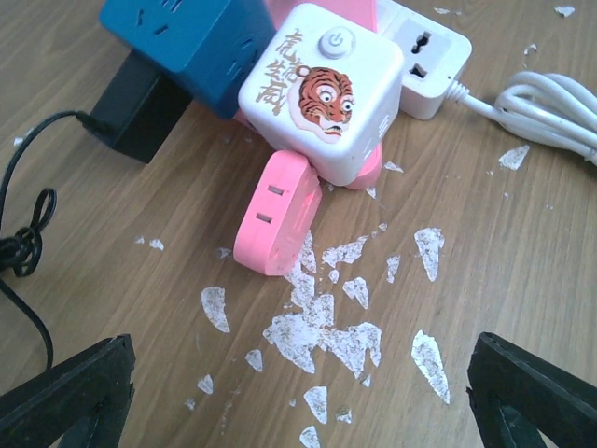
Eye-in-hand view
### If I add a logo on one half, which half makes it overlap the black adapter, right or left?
left

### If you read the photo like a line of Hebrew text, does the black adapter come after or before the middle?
after

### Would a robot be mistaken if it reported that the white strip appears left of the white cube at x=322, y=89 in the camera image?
yes

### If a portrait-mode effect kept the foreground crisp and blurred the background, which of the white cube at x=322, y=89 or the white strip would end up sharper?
the white cube

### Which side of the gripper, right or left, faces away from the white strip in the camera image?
left

